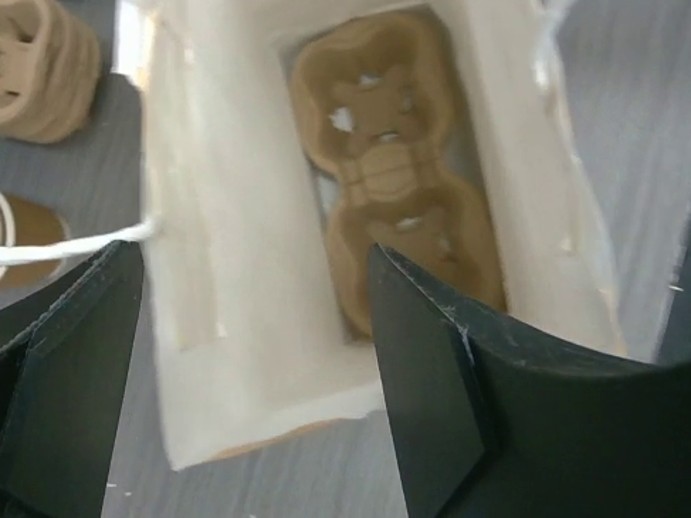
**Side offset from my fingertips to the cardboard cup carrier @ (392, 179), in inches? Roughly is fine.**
That's 3 inches to the right.

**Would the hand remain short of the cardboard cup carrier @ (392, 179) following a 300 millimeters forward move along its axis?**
No

